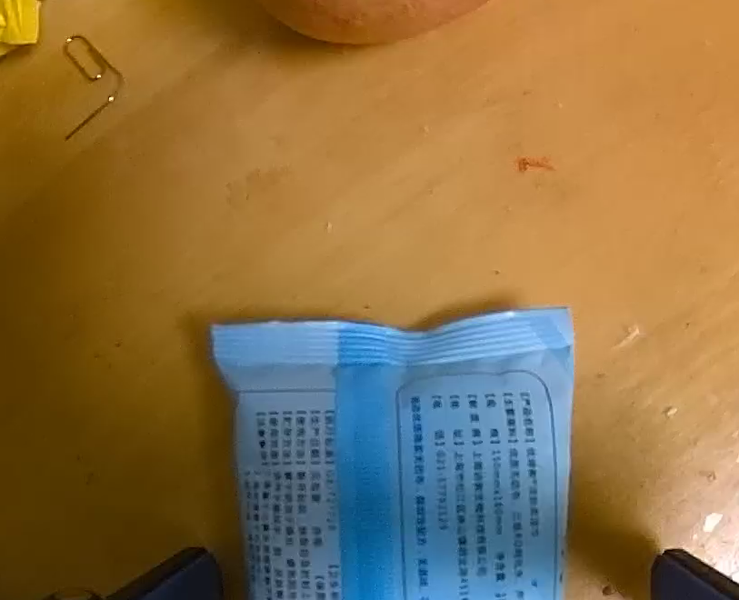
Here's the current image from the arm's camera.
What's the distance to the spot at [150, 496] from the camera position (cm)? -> It's roughly 14.6 centimeters from the lens.
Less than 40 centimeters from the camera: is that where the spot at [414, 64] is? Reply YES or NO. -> YES
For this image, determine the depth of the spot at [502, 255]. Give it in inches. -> The camera is 5.9 inches from the spot at [502, 255].
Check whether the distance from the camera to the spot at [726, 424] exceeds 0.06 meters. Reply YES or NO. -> YES
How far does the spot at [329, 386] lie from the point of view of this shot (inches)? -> About 5.1 inches from the camera.
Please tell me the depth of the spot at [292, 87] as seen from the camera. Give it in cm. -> Depth: 16.1 centimeters.
